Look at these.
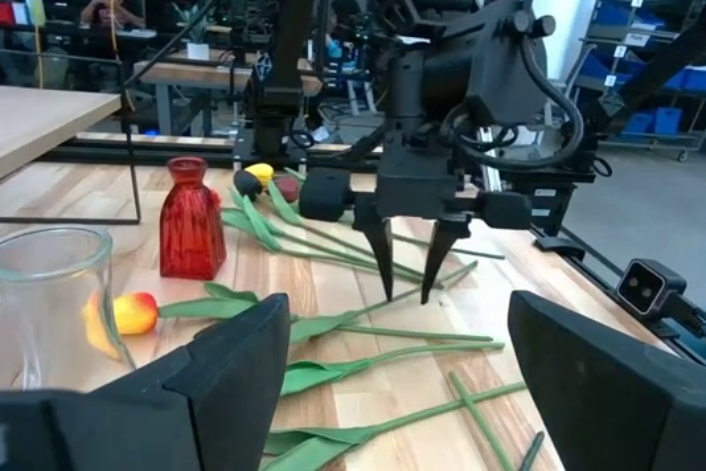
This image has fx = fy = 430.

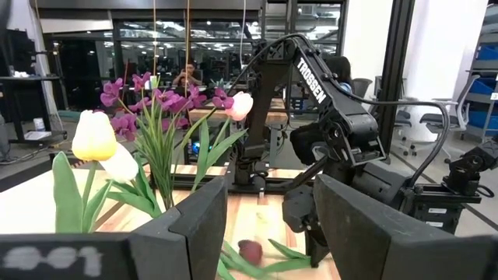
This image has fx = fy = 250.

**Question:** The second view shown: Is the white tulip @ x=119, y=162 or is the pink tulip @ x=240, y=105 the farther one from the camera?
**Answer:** the pink tulip

